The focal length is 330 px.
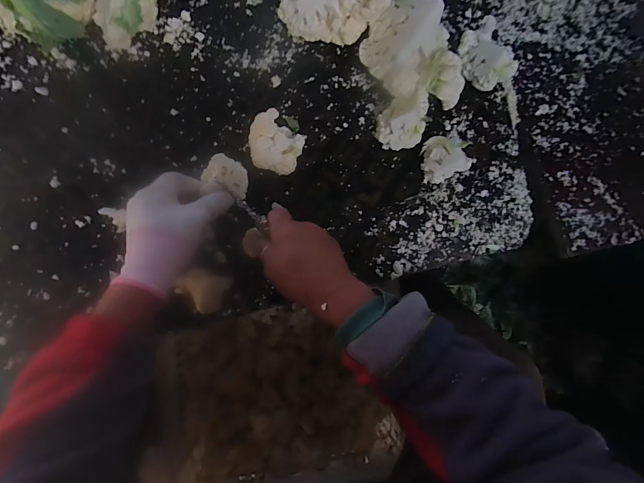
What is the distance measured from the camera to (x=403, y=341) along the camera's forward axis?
27.0 centimetres

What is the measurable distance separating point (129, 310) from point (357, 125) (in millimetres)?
330

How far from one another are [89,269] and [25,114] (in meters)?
0.204

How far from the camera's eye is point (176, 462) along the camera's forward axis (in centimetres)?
47.5

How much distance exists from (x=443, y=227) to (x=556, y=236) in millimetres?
159

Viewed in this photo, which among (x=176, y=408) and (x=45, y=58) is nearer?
(x=45, y=58)

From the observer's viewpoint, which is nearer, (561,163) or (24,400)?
(24,400)

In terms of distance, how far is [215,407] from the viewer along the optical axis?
0.538 metres

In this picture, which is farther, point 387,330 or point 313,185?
point 313,185

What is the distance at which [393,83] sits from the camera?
1.293 feet

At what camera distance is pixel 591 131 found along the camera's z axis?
470 mm

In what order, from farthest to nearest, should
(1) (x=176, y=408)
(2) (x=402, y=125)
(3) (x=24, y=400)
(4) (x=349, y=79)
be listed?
(1) (x=176, y=408), (4) (x=349, y=79), (2) (x=402, y=125), (3) (x=24, y=400)

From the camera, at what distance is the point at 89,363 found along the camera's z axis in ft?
0.866

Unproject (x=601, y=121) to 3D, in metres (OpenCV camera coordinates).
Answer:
(0.401, -0.173, 0.477)

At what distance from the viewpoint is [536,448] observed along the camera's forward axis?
234 mm

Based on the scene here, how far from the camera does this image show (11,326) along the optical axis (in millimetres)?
374

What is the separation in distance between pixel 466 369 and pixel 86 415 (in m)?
0.298

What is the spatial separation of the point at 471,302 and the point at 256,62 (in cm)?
68.6

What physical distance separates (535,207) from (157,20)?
549mm

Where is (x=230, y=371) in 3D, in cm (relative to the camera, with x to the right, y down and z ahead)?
(-14.7, 20.9, 53.5)

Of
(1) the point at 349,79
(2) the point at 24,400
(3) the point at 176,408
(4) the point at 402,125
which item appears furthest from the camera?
(3) the point at 176,408

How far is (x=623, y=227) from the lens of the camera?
461 mm

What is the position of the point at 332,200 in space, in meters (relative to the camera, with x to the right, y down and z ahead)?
(0.013, -0.053, 0.422)
